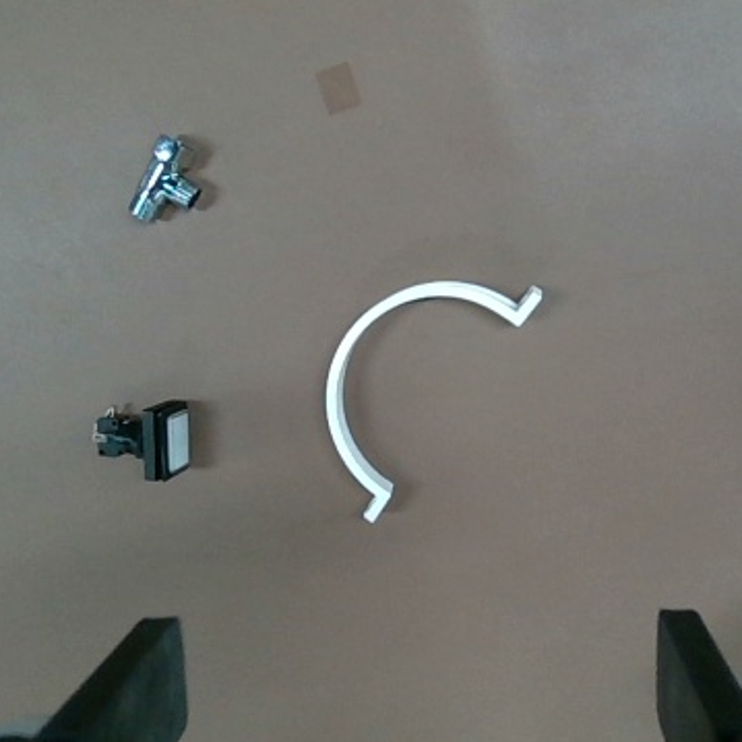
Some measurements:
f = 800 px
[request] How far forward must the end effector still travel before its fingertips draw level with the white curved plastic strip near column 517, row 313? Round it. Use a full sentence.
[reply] The gripper's remaining advance to be level with the white curved plastic strip near column 517, row 313 is 0.38 metres.
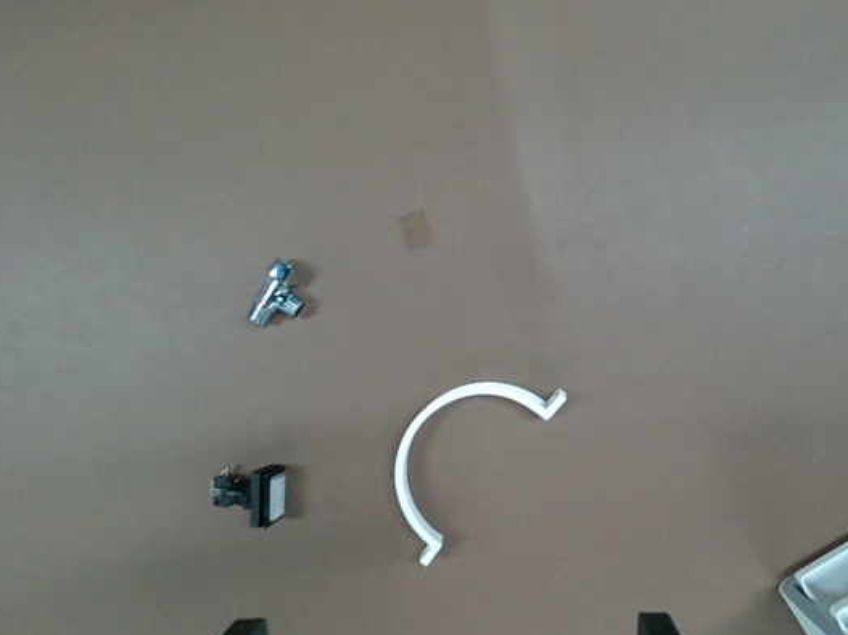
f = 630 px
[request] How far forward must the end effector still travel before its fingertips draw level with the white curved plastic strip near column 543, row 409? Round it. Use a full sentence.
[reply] The gripper's remaining advance to be level with the white curved plastic strip near column 543, row 409 is 0.38 metres.
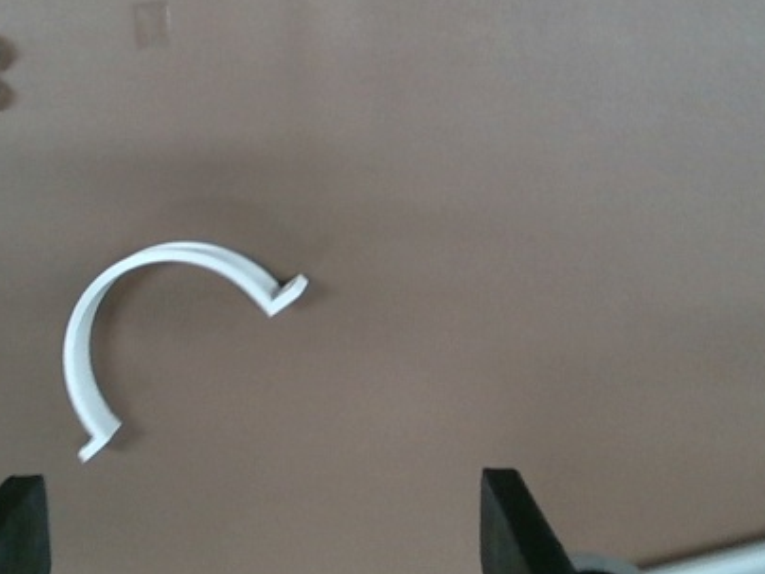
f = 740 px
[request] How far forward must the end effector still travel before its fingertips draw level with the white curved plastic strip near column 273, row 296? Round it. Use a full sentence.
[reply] The gripper's remaining advance to be level with the white curved plastic strip near column 273, row 296 is 0.31 metres.
